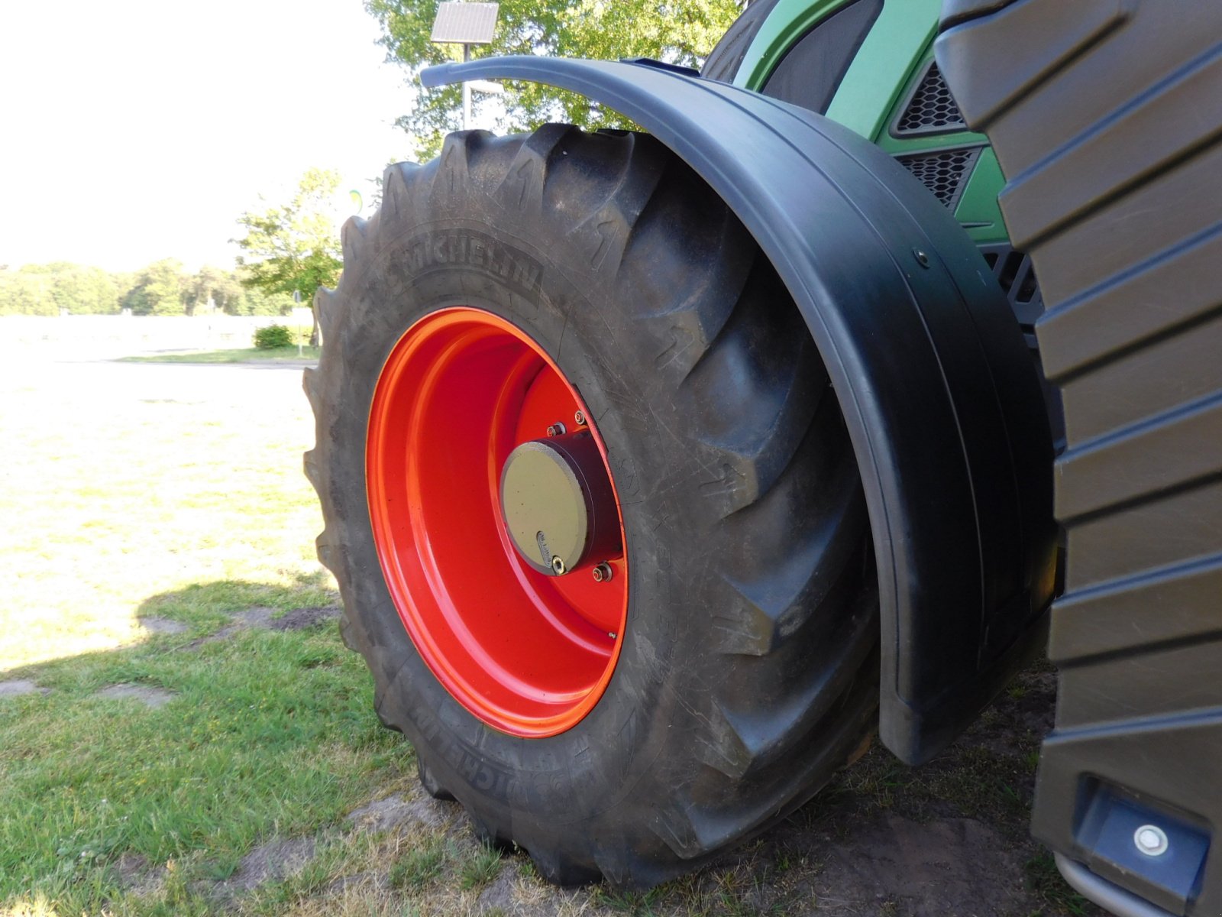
Now determine: the hub center cover or the black plastic fender, which is farther from the camera? Answer in JSON. -> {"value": "hub center cover"}
The black rubber tire near (678, 474) — how long is it? (Unit: centimeters) Roughly is fine. Answer in JSON. -> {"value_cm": 137}
Tell me the width of the hub center cover in the real world. (Unit: centimeters) Roughly is fine. Answer in JSON. -> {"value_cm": 24}
Estimate the true distance between the black rubber tire near (678, 474) and the black plastic fender near (881, 374). (Unit: centimeters) Roughly is fine. Answer in JSON. -> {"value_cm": 42}
